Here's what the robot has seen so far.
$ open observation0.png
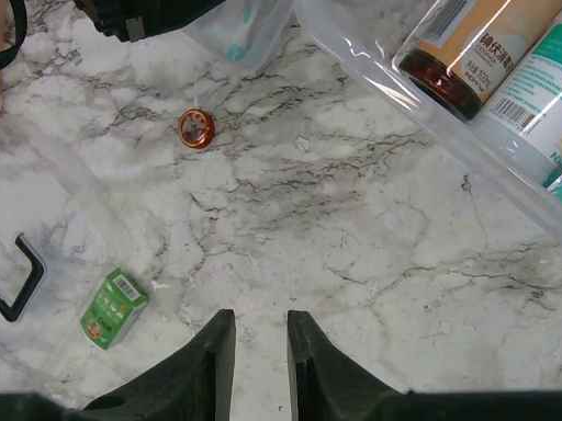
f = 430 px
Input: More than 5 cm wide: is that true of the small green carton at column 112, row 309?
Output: no
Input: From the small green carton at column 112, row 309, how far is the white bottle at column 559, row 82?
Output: 31.0 cm
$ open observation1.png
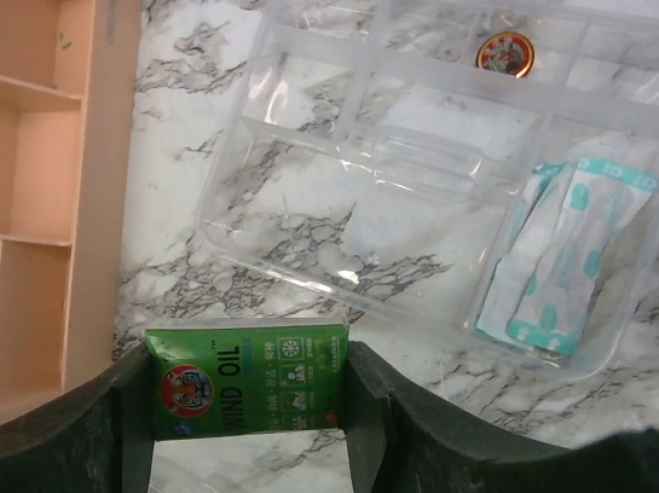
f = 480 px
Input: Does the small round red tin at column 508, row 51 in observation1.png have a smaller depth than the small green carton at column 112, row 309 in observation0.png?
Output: yes
